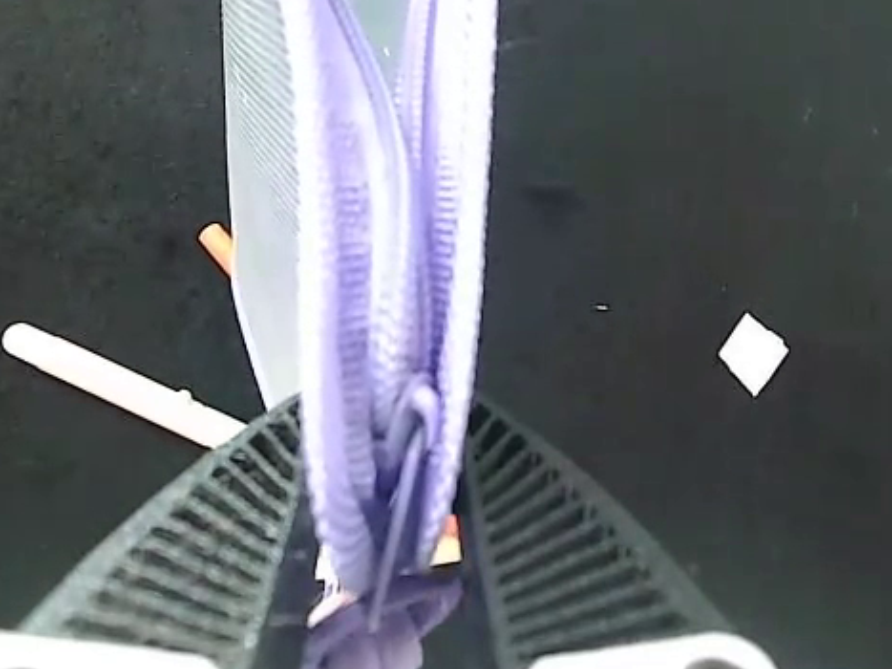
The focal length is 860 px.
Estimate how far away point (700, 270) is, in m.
0.326
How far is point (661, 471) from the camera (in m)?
0.304
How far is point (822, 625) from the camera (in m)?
0.294
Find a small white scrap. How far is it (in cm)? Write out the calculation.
Position in the image: (753, 354)
Edges: (734, 378), (769, 330)
Span in the image = √((769 - 734)² + (378 - 330)²) = 59 px
Real span ≈ 2.3 cm
Distance from the camera = focal length × real span / span in the image = 860 × 2.3 / 59 = 33.5 cm
